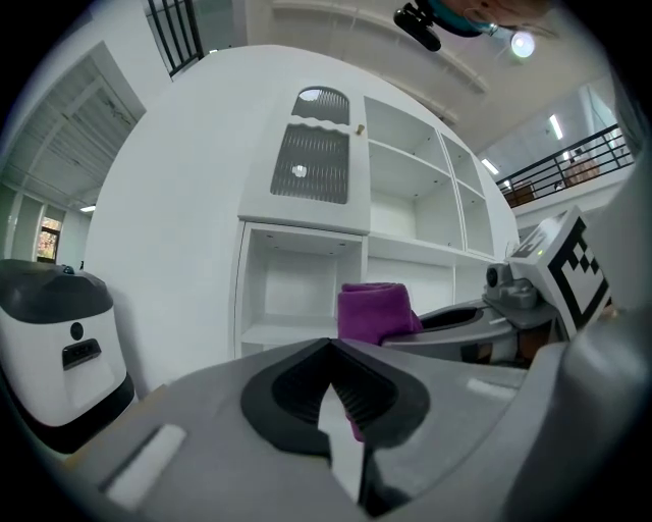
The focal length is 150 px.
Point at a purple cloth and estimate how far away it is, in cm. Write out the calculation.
Position in the image: (372, 310)
Opposite edges: (338, 314), (415, 314)
Apparent span = 415 - 338 = 77 px
Real span ≈ 6.8 cm
Distance = focal length · real span / apparent span = 150 · 6.8 / 77 = 13.2 cm
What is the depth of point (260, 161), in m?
0.311
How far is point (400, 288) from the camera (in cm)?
12.1
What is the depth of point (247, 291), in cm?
31.5
